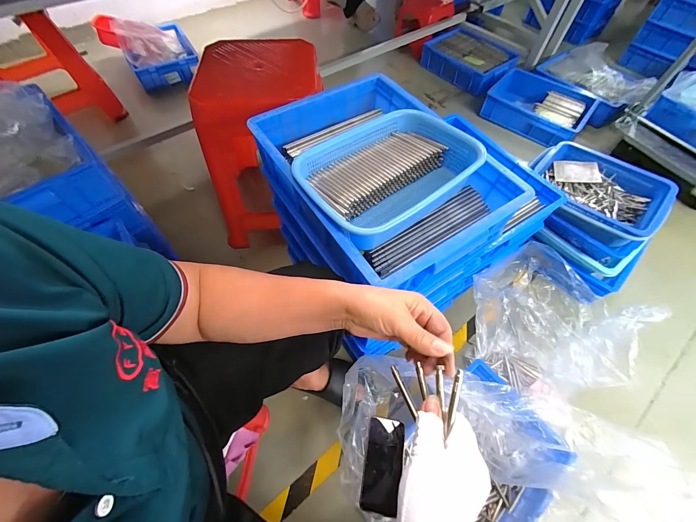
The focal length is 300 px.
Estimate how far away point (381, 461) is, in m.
0.59
